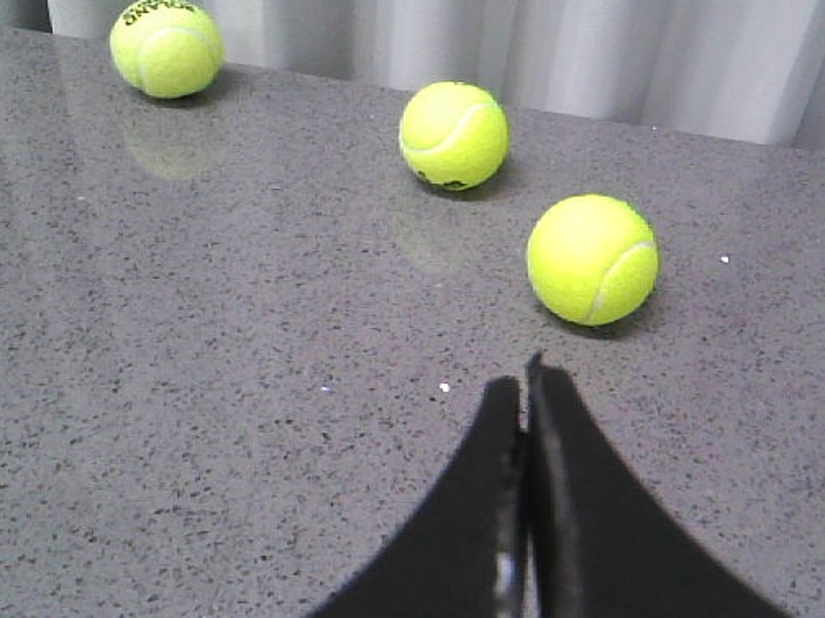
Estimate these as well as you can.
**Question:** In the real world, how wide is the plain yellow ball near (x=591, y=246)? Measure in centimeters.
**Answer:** about 6.6 centimetres

